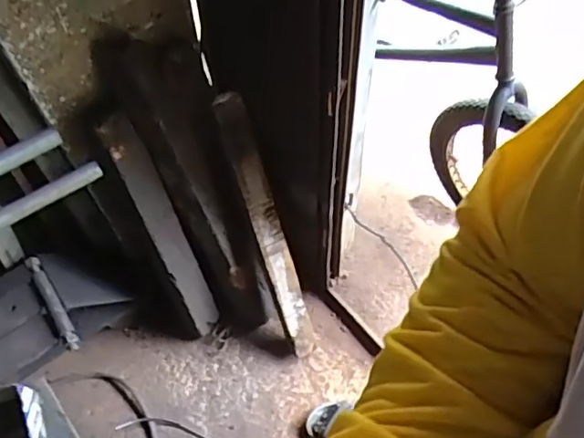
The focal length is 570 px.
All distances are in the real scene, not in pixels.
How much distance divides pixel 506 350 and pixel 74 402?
1.228 metres

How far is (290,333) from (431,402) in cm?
102.1

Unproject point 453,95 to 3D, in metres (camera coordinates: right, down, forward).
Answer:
(0.361, -0.277, 1.278)

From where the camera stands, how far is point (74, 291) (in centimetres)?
121.8

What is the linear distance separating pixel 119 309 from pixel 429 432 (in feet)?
3.609

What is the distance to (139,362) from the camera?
1332 millimetres

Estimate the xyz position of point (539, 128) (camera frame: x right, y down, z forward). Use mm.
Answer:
(133, -49, 307)

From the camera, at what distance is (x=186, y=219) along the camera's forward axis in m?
1.141

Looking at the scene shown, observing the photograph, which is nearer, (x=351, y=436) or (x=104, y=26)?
(x=351, y=436)

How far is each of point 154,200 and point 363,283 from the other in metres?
0.603

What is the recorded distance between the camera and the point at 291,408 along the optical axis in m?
1.286

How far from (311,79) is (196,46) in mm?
305

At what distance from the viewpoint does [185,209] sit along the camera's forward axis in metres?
1.117

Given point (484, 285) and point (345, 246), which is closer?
point (484, 285)

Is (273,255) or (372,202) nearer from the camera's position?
(273,255)

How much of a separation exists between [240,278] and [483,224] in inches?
37.61

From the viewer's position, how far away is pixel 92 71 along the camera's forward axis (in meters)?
0.938

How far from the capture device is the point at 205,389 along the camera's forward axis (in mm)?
1307

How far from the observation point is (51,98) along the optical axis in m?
0.926

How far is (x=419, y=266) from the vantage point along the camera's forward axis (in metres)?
1.498

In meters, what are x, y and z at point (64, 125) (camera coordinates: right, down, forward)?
(-0.398, -0.164, 0.997)

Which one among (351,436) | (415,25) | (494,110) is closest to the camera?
(351,436)

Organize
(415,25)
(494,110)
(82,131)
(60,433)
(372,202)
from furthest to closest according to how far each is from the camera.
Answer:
(372,202), (415,25), (494,110), (82,131), (60,433)
